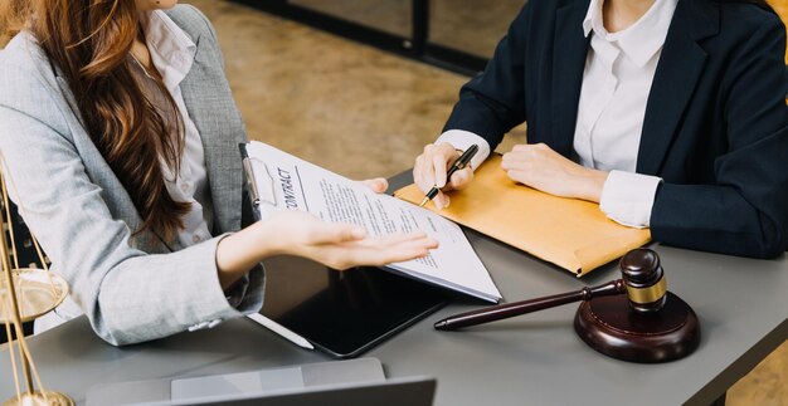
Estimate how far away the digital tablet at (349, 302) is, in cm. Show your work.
Endpoints: (266, 261), (437, 311)
Actual size ≈ 24.9 cm
Size in the image = sqrt((437 - 266)^2 + (311 - 261)^2) = 178 px
Focal length ≈ 920 px
Depth = focal length * actual size / size in the image = 920 * 24.9 / 178 = 128.7 cm
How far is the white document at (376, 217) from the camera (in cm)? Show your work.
Endpoints: (246, 178), (492, 279)
Actual size ≈ 38.6 cm
Size in the image = sqrt((492 - 246)^2 + (279 - 178)^2) = 266 px
Depth = focal length * actual size / size in the image = 920 * 38.6 / 266 = 133.5 cm
